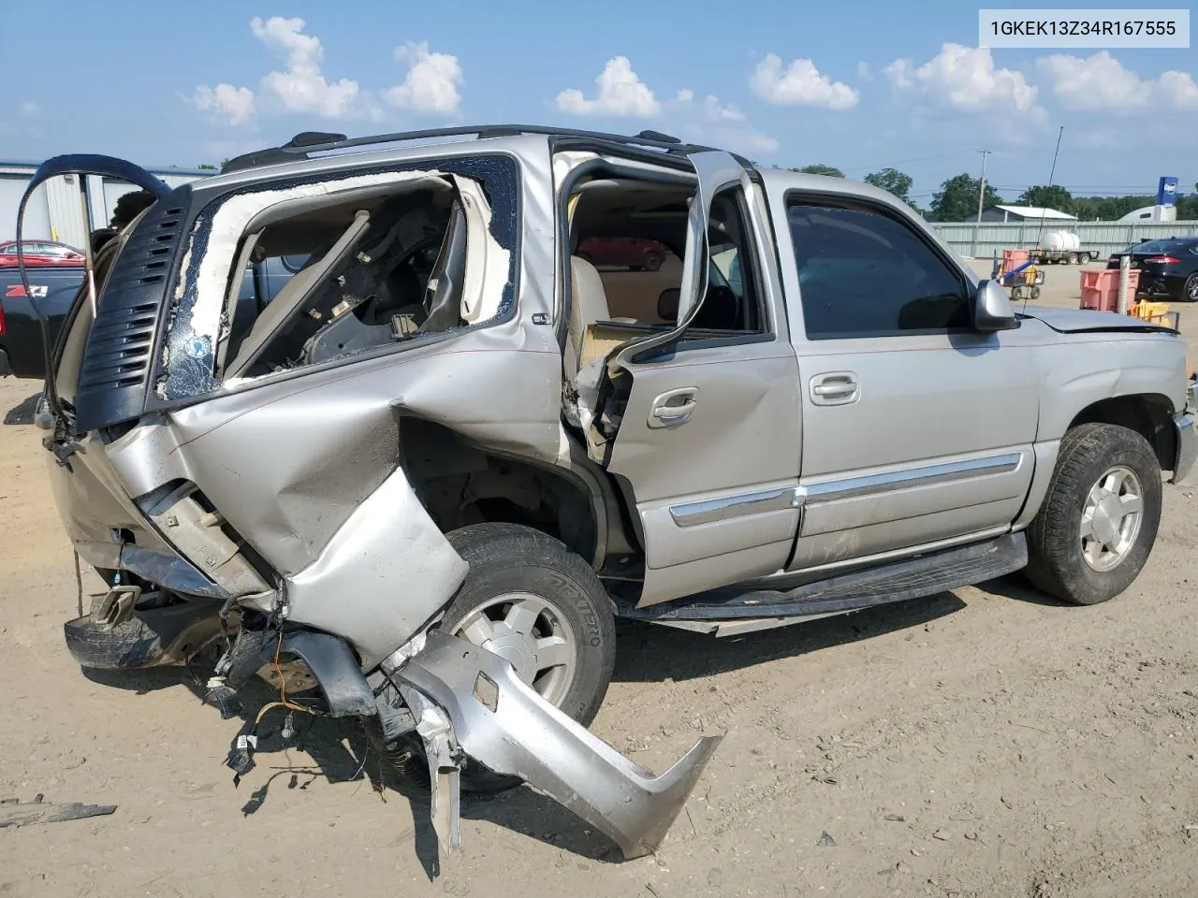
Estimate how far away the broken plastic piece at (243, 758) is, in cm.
285.0
